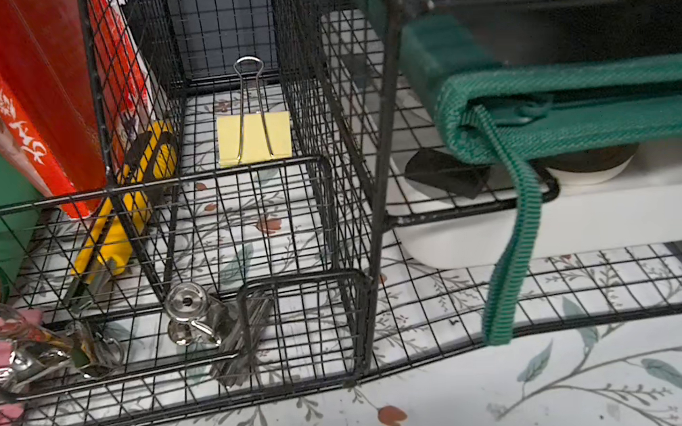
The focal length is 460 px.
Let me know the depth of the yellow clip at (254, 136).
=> 32.0 centimeters
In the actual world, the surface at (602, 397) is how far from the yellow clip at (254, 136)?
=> 24.8 centimeters
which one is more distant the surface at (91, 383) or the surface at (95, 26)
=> the surface at (95, 26)
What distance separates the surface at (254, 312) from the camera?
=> 22.5 centimeters
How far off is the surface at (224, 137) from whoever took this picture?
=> 31.9 centimeters
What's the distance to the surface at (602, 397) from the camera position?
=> 19.8 centimeters
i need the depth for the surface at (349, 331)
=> 22.3 centimeters
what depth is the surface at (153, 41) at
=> 36.5 centimeters
